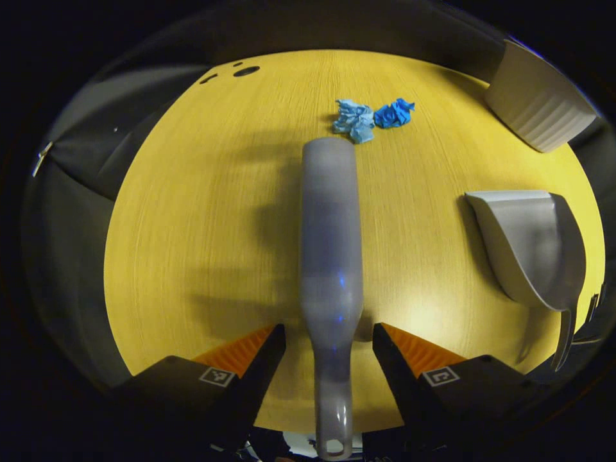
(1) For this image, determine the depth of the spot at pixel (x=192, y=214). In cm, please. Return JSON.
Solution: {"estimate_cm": 18.2}
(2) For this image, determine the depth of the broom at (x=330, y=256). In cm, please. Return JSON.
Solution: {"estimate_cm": 11.4}
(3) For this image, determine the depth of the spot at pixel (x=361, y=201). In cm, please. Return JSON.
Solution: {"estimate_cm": 16.7}
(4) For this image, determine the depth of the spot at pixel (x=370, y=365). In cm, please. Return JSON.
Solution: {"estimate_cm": 13.2}
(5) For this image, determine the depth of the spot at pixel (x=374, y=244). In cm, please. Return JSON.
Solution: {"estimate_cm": 15.7}
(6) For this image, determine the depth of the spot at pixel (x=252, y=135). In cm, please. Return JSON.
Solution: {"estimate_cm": 19.8}
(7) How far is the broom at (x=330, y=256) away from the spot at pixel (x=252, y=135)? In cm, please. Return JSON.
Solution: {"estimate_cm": 17.6}
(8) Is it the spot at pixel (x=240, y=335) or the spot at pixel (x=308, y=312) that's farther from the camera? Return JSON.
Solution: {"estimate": "spot at pixel (x=240, y=335)"}
